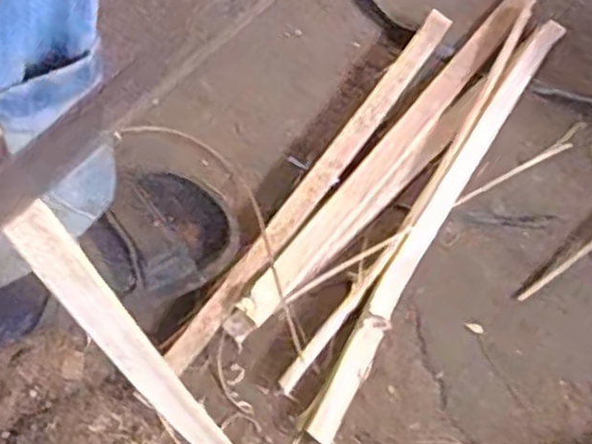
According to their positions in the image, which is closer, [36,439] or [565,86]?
[36,439]

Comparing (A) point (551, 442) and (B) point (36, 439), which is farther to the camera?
(A) point (551, 442)

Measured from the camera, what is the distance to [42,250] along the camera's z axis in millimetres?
222

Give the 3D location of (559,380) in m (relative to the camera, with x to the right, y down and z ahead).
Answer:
(0.194, 0.118, 0.562)

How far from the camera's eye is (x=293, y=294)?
54.1 cm

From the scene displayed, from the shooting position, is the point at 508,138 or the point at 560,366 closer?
the point at 560,366

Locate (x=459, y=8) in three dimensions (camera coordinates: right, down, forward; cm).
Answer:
(14.8, -19.6, 68.7)

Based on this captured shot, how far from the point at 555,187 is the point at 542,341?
0.13m

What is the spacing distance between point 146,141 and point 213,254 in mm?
126

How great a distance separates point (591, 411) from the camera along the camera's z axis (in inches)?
21.83

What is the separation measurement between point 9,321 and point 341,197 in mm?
272

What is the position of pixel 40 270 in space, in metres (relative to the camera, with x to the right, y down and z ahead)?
(-0.084, 0.016, 0.232)

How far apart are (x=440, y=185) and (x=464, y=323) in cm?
11.1

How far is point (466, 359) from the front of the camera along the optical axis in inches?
22.00

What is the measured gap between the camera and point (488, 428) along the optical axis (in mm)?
539

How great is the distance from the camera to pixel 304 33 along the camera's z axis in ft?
2.16

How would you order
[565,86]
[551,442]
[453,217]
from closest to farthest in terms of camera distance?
1. [551,442]
2. [453,217]
3. [565,86]

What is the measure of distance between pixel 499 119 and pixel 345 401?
0.28 meters

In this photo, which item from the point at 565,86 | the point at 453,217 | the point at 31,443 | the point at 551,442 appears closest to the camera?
the point at 31,443

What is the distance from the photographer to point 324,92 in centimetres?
63.5

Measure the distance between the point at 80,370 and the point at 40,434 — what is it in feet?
0.17

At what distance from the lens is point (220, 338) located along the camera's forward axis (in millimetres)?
532

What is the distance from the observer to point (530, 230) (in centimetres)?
59.7
